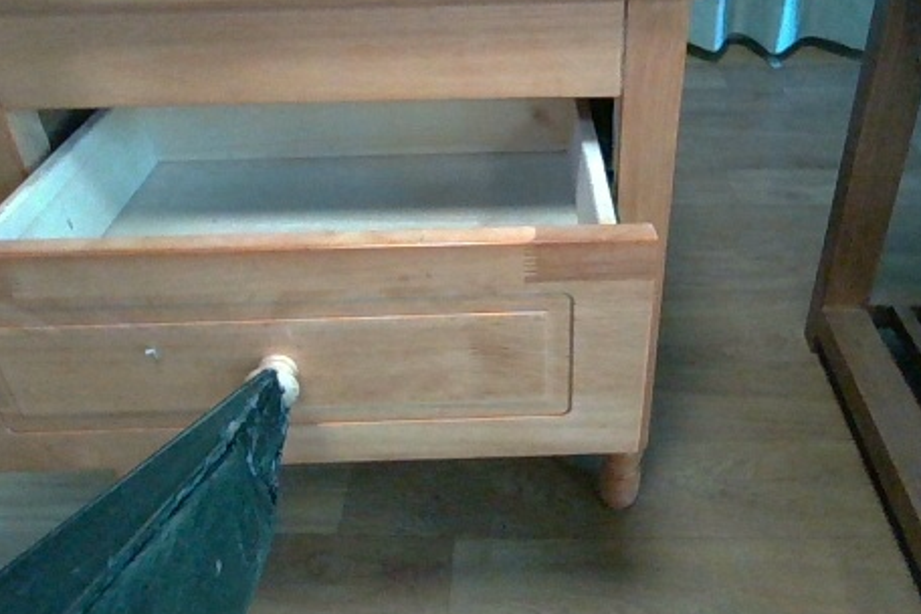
gripper tip distance to the drawer @ (433, 251)	10.7 in
